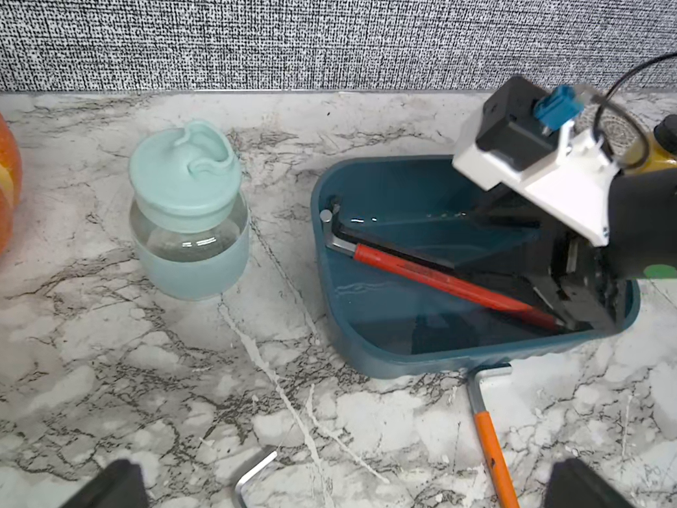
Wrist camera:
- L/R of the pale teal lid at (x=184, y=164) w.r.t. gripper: Left.
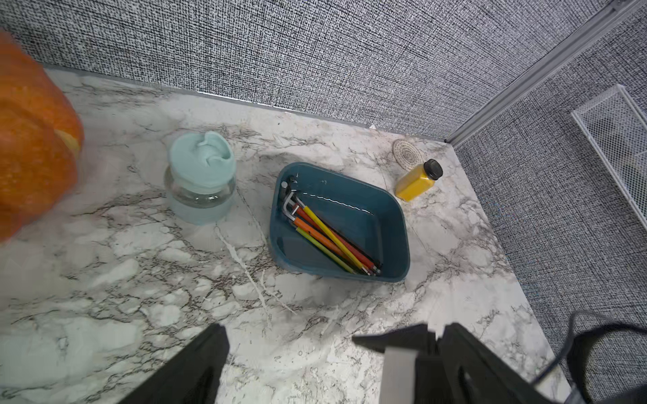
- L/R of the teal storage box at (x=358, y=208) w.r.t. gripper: Right.
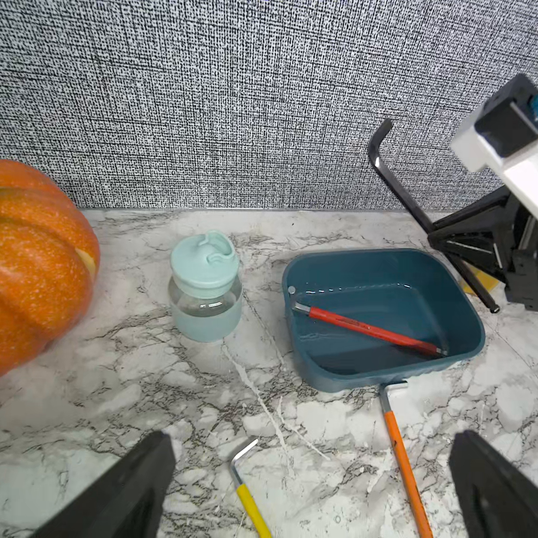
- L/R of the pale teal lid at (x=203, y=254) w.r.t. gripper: Left.
